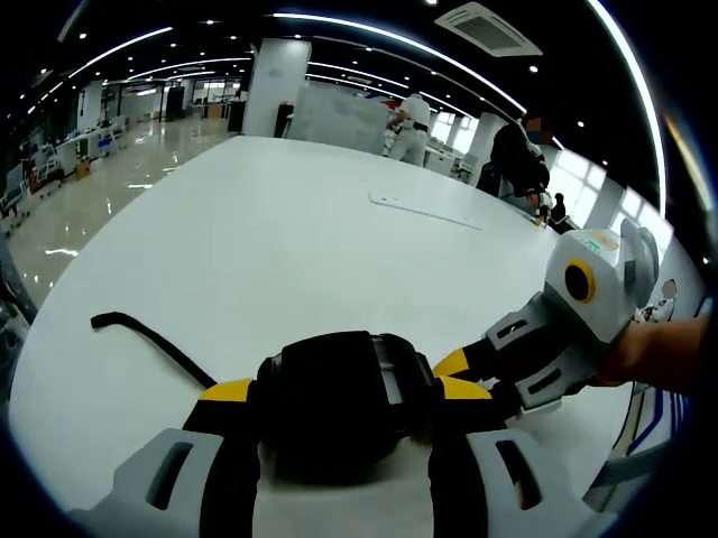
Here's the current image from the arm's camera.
**Question:** From this vantage point, how far off is the spot at <221, 224>?
**Answer:** 27.1 cm.

**Question:** How far is the tape measure at <338, 392> from me, looking through this camera?
**Answer:** 7.8 cm.

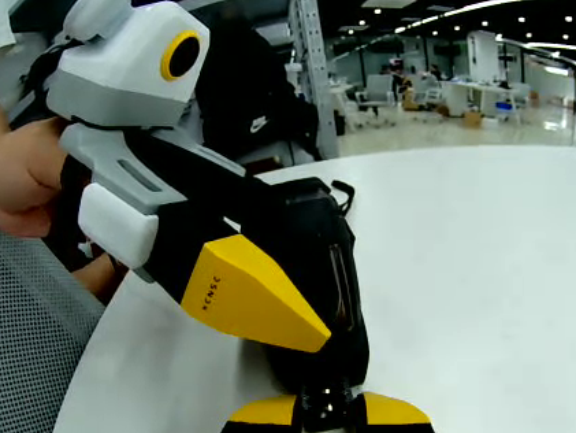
**Question:** From this vantage point, how far off is the small dark hook at <323, 399>?
**Answer:** 11.0 cm.

**Question:** How far is the spot at <478, 115> from me, looking through this camera?
**Answer:** 348.5 cm.

